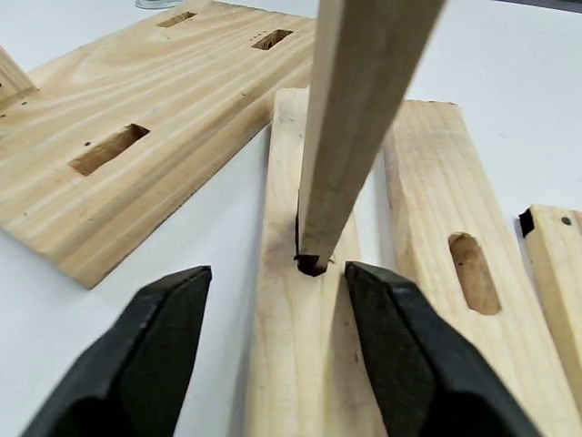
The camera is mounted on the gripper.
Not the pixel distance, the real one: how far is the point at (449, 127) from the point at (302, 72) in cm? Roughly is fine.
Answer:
About 10cm apart.
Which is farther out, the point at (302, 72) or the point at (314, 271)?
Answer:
My answer is the point at (302, 72).
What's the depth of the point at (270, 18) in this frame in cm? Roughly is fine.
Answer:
The point at (270, 18) sits about 21cm away.
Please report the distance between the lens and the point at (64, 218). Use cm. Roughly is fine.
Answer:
Approximately 10cm.
